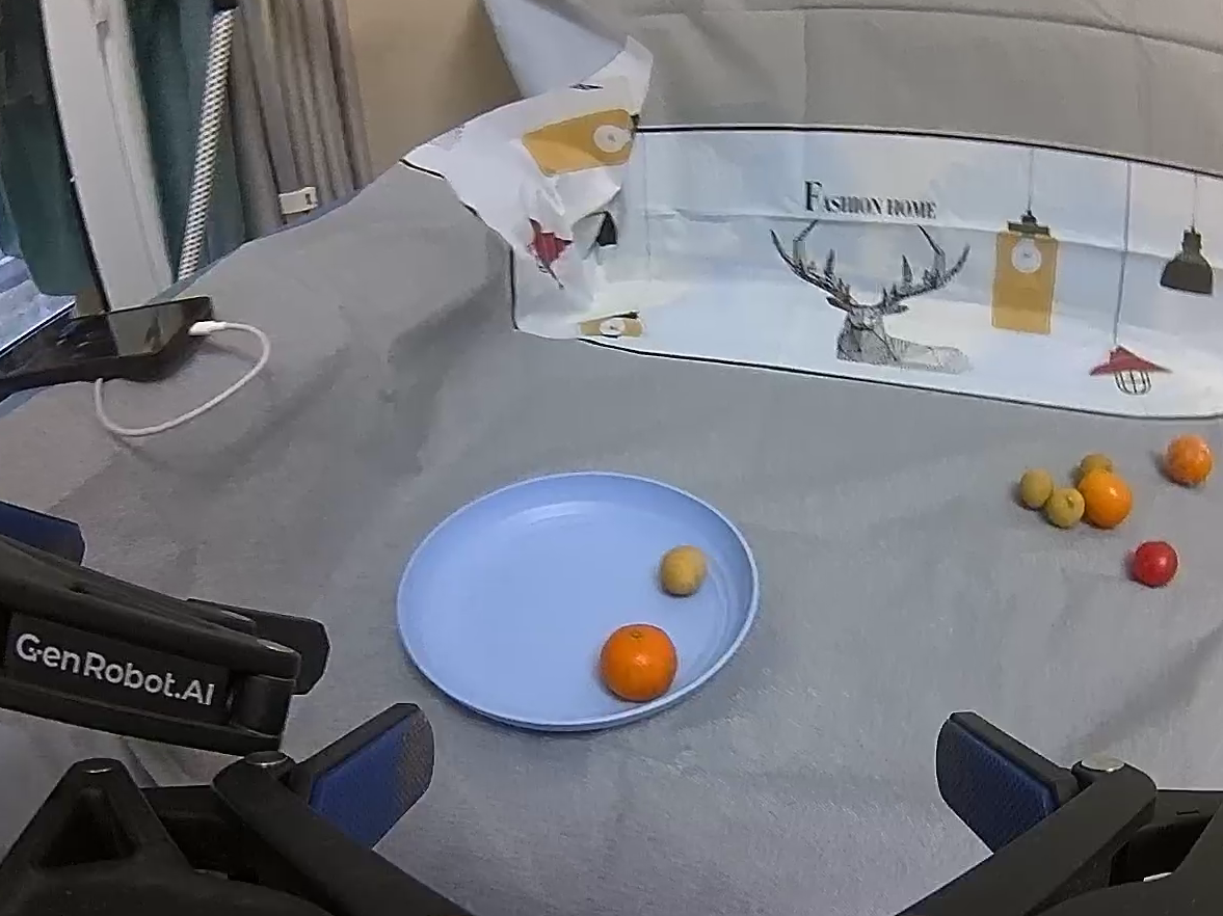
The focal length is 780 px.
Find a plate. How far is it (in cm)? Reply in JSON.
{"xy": [511, 596], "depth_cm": 42.8}
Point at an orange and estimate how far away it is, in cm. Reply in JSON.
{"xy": [638, 657], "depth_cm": 36.5}
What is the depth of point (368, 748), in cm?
10.5
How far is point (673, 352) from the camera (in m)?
0.665
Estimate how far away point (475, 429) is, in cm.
57.3
